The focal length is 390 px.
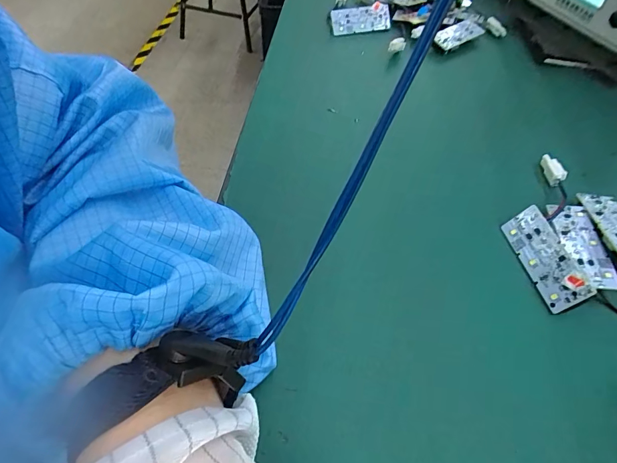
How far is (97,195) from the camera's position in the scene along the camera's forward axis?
0.635 ft

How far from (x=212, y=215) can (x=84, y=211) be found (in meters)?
0.06

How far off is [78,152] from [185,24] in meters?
2.15

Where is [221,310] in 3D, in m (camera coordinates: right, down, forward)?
(-0.037, 0.033, 0.165)

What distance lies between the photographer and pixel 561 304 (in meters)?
0.22

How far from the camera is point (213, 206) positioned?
208 millimetres

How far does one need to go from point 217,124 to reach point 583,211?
4.955 feet

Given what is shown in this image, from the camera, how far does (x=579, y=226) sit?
0.25 meters

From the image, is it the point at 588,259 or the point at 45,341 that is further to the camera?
the point at 588,259

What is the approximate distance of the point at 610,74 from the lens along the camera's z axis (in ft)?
1.29

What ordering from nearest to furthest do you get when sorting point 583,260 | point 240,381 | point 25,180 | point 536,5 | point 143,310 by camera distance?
point 143,310 < point 240,381 < point 25,180 < point 583,260 < point 536,5

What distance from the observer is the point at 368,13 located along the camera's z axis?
1.363 ft

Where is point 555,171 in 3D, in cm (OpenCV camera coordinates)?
(17.7, -4.3, 28.1)

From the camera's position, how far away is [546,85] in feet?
1.34

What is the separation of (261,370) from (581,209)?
0.23m

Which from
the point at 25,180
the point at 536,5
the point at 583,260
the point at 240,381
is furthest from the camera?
the point at 536,5

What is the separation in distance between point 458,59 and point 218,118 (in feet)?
4.36

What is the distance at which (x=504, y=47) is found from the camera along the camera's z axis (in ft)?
1.39

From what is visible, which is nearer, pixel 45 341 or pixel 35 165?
pixel 45 341

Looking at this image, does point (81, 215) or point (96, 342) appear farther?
point (81, 215)

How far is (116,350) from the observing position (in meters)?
0.14

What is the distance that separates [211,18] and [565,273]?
2116mm

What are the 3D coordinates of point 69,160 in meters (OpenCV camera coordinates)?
(-0.134, -0.040, 0.219)
